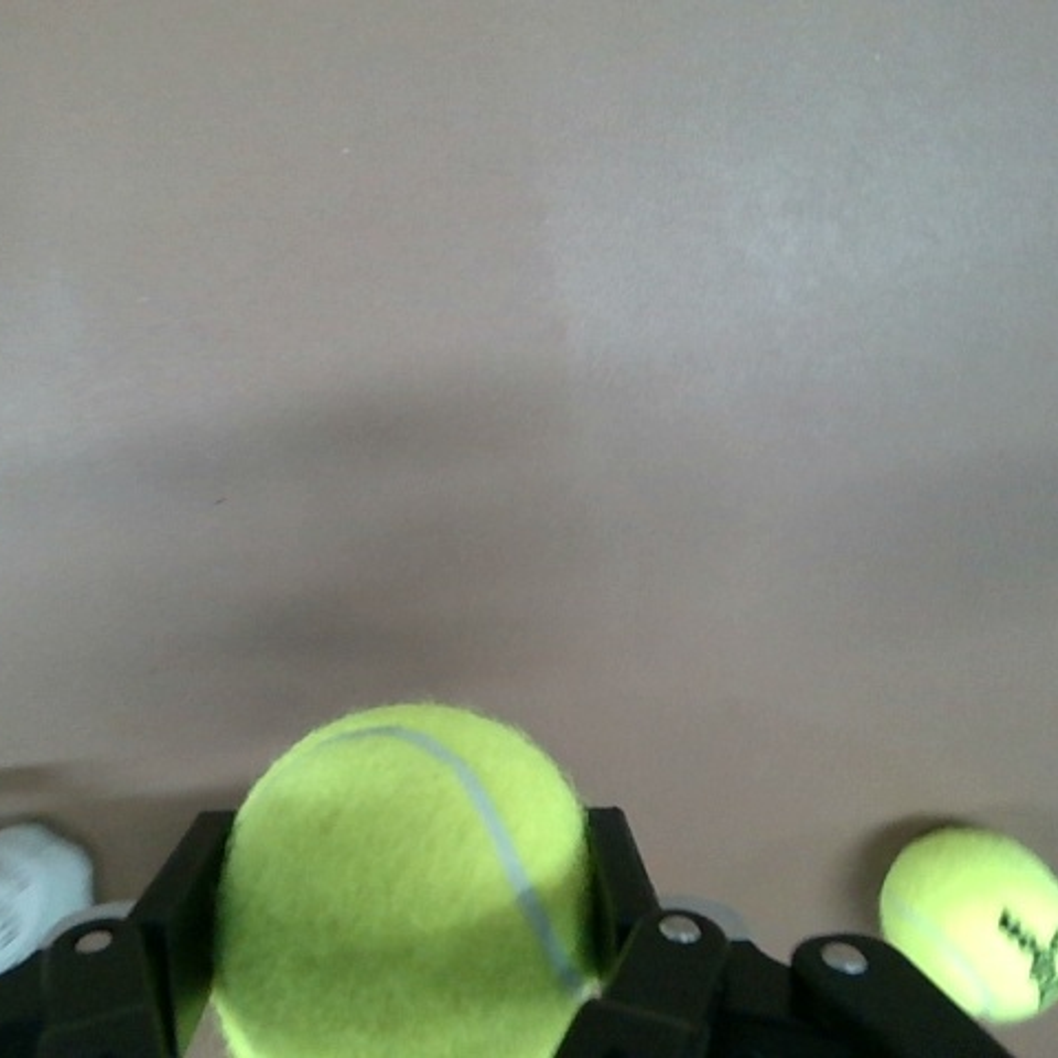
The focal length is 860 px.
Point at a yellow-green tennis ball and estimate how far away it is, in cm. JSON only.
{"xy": [404, 904], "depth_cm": 11.8}
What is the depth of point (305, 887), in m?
0.120
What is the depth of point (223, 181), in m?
0.344
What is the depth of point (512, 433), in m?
0.352
